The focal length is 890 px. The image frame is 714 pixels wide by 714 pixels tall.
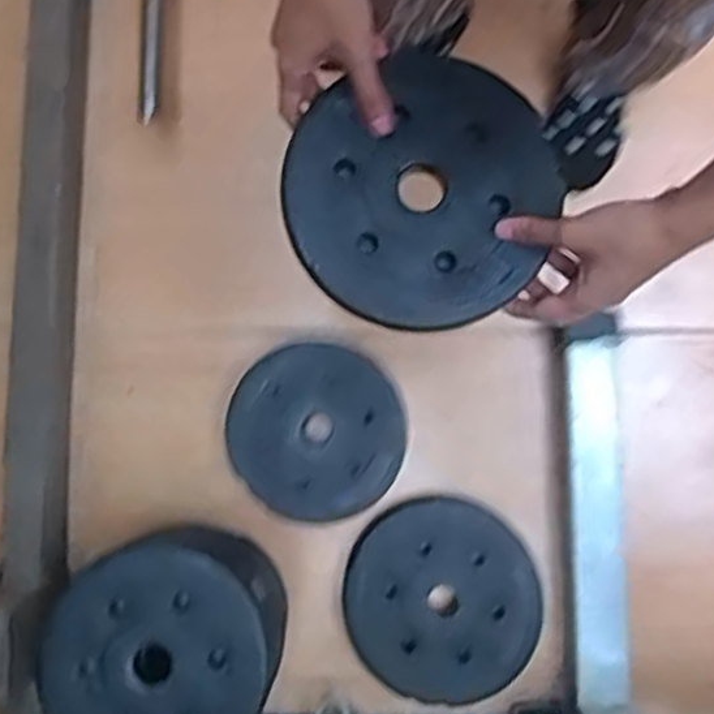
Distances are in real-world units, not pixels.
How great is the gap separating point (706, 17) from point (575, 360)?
0.343m

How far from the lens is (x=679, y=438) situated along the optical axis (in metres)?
0.941

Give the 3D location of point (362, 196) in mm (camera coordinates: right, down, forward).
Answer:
(4, -102, 549)

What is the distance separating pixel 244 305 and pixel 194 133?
0.198 meters

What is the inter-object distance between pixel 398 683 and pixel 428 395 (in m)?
0.284

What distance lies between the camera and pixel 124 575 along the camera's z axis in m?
0.747

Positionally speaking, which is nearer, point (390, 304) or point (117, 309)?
point (390, 304)

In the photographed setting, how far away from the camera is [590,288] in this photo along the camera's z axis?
20.08 inches

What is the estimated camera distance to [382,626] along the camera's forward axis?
90.8 cm

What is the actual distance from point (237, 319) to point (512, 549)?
0.367 m

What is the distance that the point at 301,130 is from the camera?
0.548m

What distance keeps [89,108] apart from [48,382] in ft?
0.957

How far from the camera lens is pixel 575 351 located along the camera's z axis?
894 mm

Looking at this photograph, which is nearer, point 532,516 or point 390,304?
point 390,304

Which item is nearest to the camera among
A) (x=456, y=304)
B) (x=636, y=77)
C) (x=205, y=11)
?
(x=456, y=304)

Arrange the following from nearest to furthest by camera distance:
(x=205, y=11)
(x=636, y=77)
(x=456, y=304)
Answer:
(x=456, y=304), (x=636, y=77), (x=205, y=11)

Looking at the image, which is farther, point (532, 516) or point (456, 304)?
point (532, 516)

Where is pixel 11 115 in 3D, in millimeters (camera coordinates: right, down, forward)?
(-397, -278, 985)

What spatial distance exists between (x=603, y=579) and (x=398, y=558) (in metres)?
0.198

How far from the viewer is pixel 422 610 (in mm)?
910

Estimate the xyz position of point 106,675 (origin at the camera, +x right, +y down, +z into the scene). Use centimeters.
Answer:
(-20.0, 25.1, 73.5)

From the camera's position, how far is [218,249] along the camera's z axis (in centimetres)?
96.2

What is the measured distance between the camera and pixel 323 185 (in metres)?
0.550
